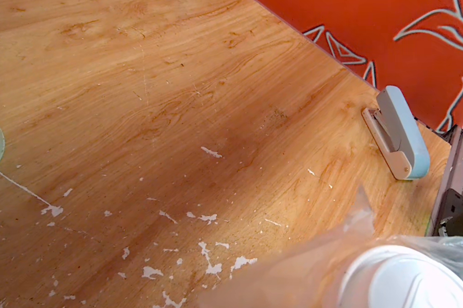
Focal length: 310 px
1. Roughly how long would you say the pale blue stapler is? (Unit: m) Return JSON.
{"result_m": 0.151}
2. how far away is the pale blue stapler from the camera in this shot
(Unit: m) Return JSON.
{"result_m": 0.500}
